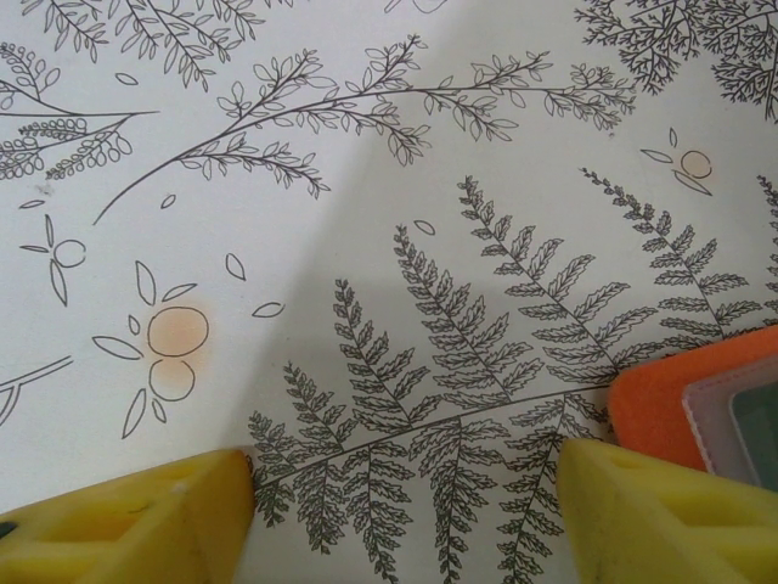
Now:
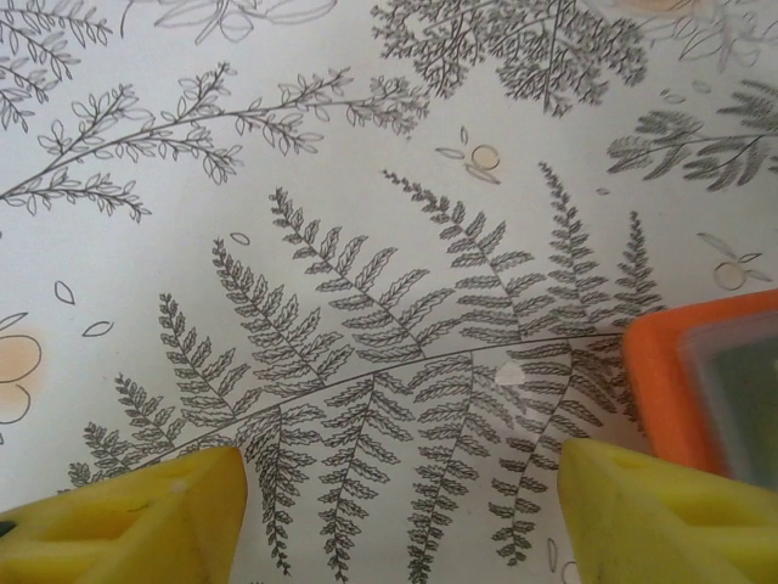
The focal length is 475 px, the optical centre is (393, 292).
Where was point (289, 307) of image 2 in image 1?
[475, 309]
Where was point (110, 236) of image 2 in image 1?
[285, 210]
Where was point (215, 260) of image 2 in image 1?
[397, 249]
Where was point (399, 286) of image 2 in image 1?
[596, 299]
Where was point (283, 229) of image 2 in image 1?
[472, 222]
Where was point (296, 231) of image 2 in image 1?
[485, 226]
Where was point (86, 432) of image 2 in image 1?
[251, 421]
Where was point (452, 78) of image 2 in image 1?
[662, 72]
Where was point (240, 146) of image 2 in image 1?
[428, 126]
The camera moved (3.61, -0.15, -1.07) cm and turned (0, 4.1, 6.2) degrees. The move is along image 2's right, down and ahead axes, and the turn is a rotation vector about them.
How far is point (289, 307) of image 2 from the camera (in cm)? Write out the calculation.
Same point in image 1: (475, 309)
Lens distortion: small
With the camera's turn undone = (475, 309) rotated by (0, -4.1, -6.2) degrees = (442, 302)
Parallax in x = 442 - 289 = 153 px
Pixels from centre = 442 - 393 = 49 px
Depth = (focal length * move right - pixels from centre * move ahead) / parallax = (475 * 3.61 - 49 * (-1.07)) / 153 = (1714.75 - (-52.43)) / 153 = 1767.18 / 153 = 11.6 cm
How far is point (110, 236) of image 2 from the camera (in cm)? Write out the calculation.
Same point in image 1: (285, 210)
Lens distortion: small
With the camera's turn undone = (285, 210) rotated by (0, -4.1, -6.2) degrees = (240, 223)
Parallax in x = 240 - 110 = 130 px
Pixels from centre = 240 - 393 = -153 px
Depth = (focal length * move right - pixels from centre * move ahead) / parallax = (475 * 3.61 - (-153) * (-1.07)) / 130 = (1714.75 - 163.71) / 130 = 1551.04 / 130 = 11.9 cm
